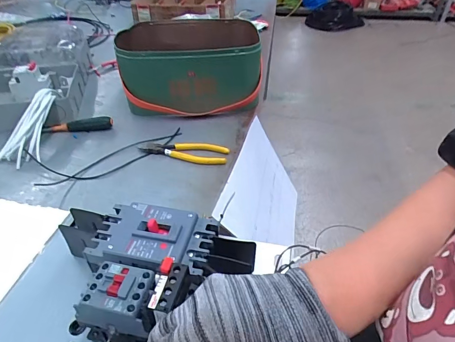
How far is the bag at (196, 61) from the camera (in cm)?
77.4
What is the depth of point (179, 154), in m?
0.599
